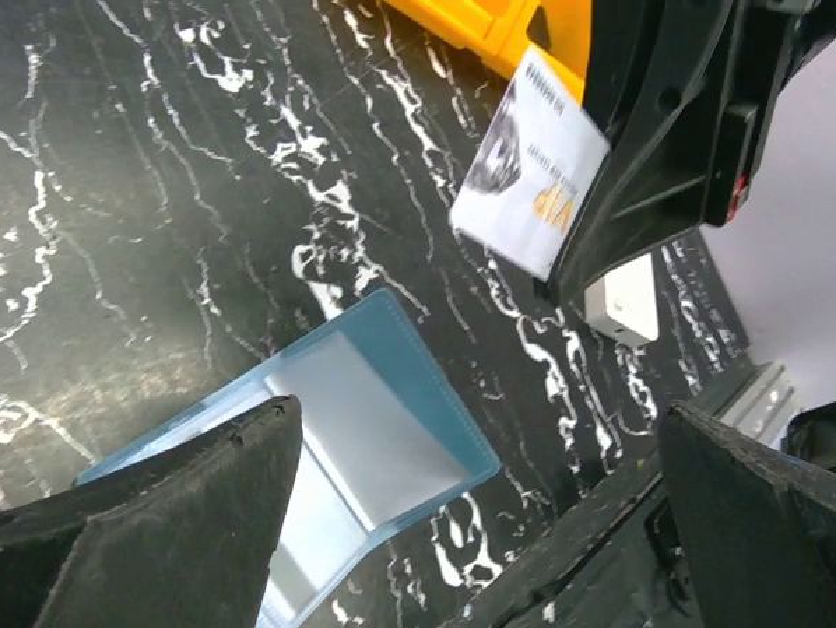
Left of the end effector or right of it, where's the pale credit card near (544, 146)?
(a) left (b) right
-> (b)
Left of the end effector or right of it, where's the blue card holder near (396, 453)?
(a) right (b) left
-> (b)
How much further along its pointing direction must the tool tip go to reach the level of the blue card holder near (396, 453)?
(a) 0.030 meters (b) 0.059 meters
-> (b)
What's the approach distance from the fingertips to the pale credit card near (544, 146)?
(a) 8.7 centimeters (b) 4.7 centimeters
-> (a)
